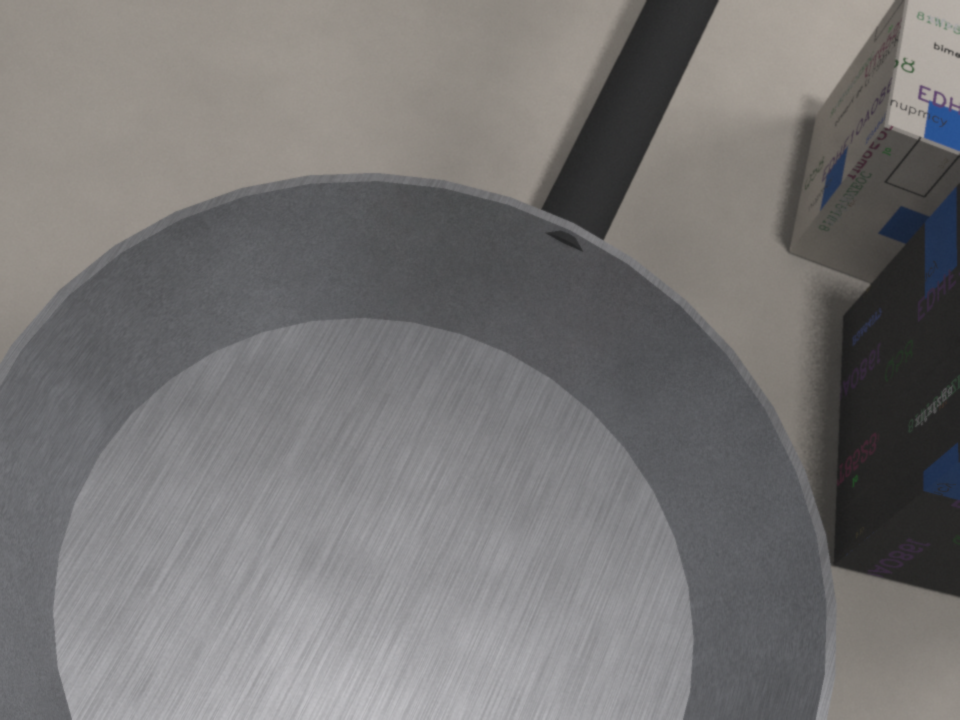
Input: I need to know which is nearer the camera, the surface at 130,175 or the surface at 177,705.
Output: The surface at 177,705.
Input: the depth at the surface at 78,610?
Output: Around 0.414 m.
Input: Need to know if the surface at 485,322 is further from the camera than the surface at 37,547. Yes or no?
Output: Yes.
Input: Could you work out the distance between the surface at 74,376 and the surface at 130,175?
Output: Around 0.093 m.
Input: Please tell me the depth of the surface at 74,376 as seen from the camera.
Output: Around 0.421 m.
